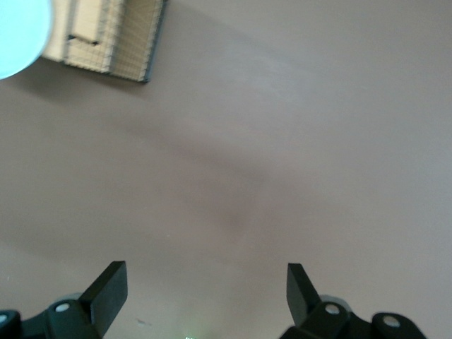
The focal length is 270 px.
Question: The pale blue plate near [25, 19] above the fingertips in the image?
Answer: yes

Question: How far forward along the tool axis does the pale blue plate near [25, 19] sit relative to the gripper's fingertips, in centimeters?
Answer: ~19.8 cm

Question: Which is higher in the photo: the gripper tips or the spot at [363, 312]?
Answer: the gripper tips

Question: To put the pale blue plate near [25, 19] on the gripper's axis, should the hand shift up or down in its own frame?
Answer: up

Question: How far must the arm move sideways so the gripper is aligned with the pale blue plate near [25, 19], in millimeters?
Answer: 235 mm to the left

